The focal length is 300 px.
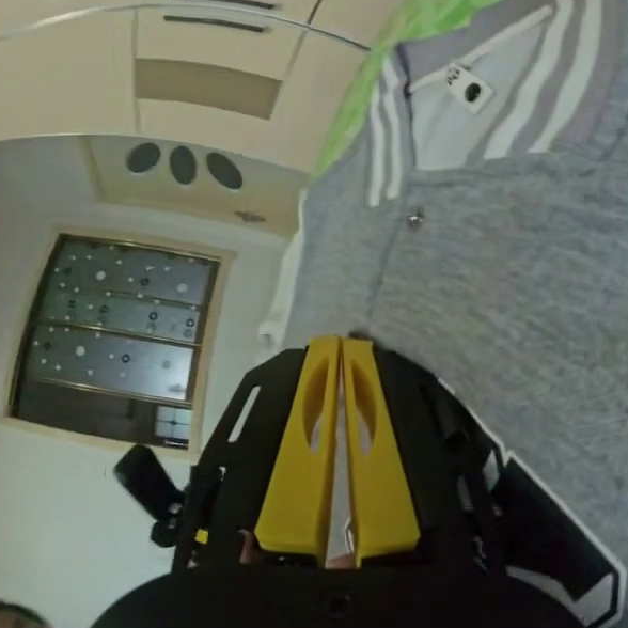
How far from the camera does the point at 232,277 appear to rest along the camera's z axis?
2235 mm

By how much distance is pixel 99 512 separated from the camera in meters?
1.406

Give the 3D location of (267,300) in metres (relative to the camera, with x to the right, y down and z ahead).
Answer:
(-0.347, -0.105, 2.247)

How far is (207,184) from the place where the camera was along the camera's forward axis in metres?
1.910

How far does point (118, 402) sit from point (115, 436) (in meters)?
0.232

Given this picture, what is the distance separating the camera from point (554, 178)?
0.218ft

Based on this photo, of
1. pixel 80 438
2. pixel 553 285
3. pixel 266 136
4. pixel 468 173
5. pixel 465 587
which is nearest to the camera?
pixel 465 587

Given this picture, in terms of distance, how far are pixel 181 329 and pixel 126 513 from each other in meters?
1.323

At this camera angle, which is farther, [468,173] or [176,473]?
[176,473]

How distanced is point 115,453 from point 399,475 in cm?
221.2

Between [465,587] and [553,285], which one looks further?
[553,285]

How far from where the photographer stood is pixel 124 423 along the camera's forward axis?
1720 millimetres

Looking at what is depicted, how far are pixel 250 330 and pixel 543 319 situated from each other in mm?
2137

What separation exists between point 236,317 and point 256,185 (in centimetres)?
91.3

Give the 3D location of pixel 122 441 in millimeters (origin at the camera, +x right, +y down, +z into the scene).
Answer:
(-1311, 771, 1653)

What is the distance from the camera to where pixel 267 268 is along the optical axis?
2.326 m

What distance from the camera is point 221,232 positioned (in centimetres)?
229.1

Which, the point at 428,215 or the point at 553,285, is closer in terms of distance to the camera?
the point at 553,285

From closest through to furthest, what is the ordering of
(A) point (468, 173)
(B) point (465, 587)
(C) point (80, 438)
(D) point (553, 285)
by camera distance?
(B) point (465, 587) < (D) point (553, 285) < (A) point (468, 173) < (C) point (80, 438)

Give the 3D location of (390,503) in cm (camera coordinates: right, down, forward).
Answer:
(1.7, 4.3, 5.7)

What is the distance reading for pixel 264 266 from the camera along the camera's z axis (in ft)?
7.628

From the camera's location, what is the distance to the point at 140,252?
213.4cm

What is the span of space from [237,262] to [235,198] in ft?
1.596
